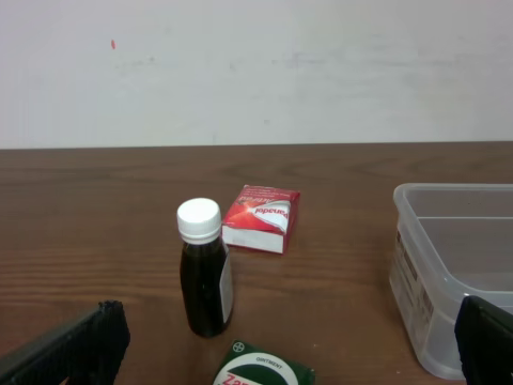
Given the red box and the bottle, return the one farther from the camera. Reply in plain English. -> I'd go with the red box.
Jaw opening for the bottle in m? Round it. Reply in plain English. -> Maybe 0.04 metres.
